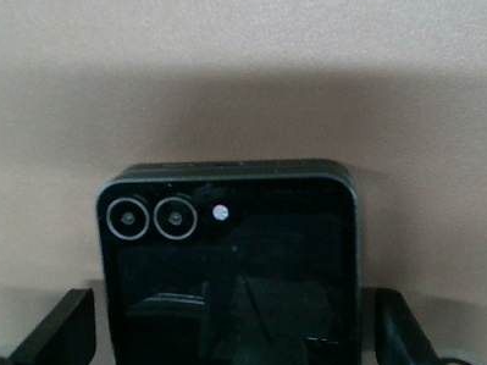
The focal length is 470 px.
Operator: Are the gripper fingertips closer than 2 cm to the long slim black phone? (yes/no)
Robot: No
